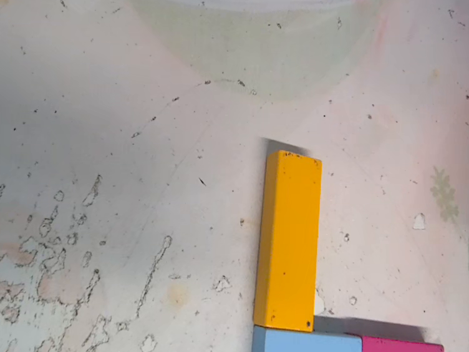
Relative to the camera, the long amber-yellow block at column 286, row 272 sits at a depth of 22.2 centimeters.
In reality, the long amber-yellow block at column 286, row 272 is 3.1 centimeters wide.
